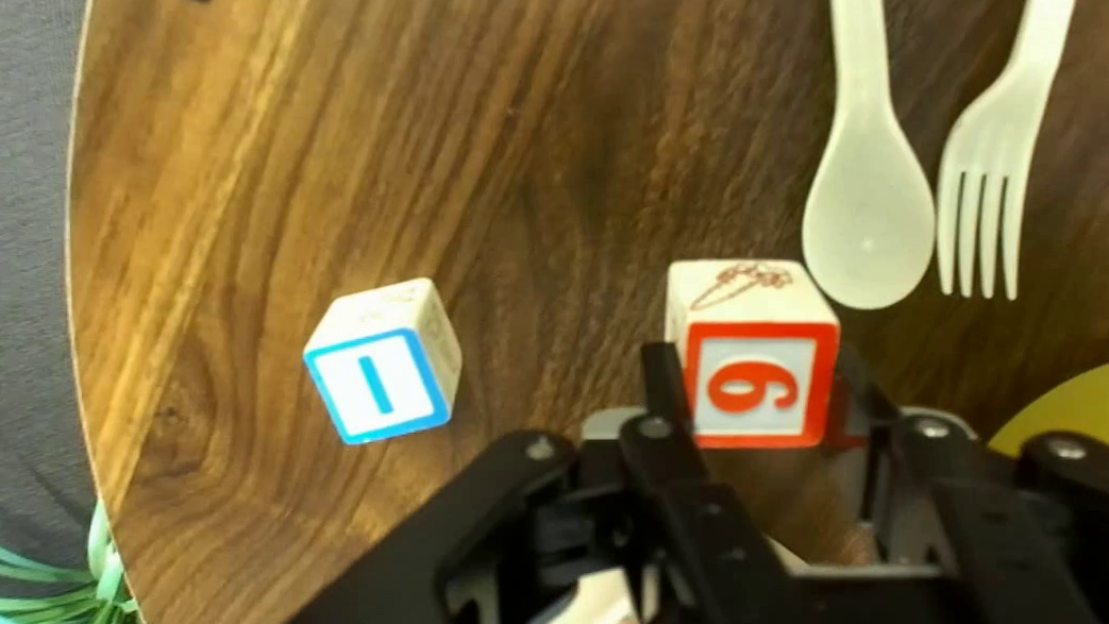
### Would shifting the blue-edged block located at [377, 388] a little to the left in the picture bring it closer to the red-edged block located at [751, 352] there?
no

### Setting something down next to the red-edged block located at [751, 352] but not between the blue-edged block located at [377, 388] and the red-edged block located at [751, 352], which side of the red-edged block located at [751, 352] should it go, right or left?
right

